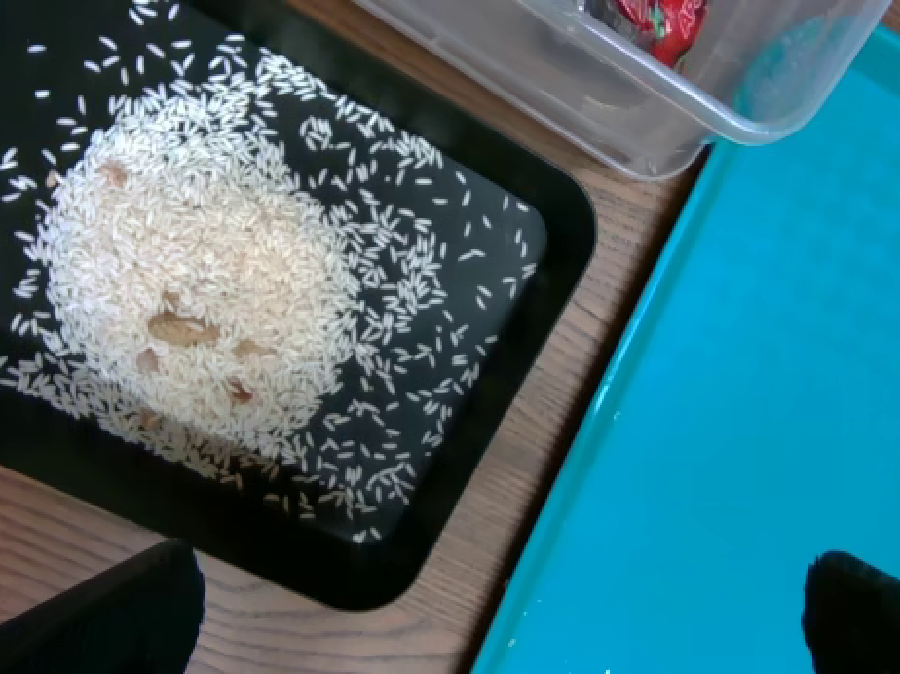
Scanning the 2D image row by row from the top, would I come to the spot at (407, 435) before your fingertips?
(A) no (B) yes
(B)
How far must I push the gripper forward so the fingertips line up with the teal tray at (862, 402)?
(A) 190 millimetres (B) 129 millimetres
(A)
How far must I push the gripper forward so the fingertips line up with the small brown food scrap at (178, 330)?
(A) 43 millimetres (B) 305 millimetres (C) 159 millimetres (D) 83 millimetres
(C)
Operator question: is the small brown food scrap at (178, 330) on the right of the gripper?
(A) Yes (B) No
(B)
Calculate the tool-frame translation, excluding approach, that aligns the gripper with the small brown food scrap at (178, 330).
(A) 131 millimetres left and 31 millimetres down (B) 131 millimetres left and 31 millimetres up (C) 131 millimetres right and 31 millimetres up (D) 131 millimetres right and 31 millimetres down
(A)
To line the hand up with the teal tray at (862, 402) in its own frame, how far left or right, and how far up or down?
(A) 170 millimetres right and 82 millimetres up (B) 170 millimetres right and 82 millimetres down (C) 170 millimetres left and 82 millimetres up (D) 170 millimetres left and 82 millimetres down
(B)
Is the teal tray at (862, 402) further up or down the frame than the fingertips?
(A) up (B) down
(A)
